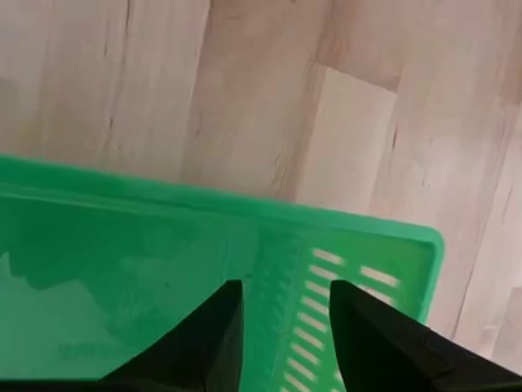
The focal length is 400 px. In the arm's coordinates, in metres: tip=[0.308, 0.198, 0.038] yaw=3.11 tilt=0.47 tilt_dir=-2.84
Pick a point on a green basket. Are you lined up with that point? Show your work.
Green basket: at (37, 262)
Spot straight below the gripper: (225, 248)
Offset right in the image ≈ -0.064 m
Offset up in the image ≈ 0.003 m
Image right, in the arm's axes = (cos(yaw), sin(yaw)) = (cos(3.11), sin(3.11)) = (-1.000, 0.032)
Image up, in the arm's axes = (-sin(yaw), cos(yaw)) = (-0.032, -1.000)
Move = offset right × image right + offset up × image up = -0.064 × (-1.000, 0.032) + 0.003 × (-0.032, -1.000) = (0.064, -0.005) m
Goal = tip + move = (0.308, 0.198) + (0.064, -0.005) = (0.372, 0.193) m
Distance to move = √(0.064² + (-0.005)²) = 0.064 m
Lined up (within 0.02 m)? 0.064 ≥ 0.02, so no
